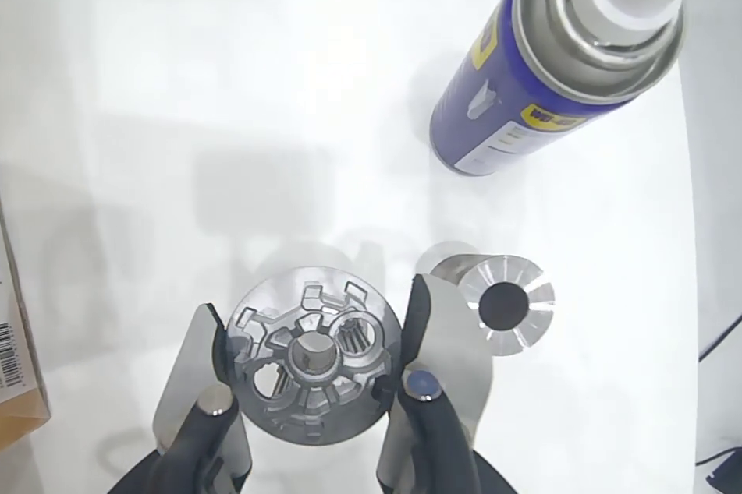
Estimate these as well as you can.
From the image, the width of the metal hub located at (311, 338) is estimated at 48 mm.
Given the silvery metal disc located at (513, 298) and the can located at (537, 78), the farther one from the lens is the silvery metal disc.
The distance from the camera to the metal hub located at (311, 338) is 105 mm.
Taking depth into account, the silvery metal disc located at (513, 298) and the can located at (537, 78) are 77 mm apart.
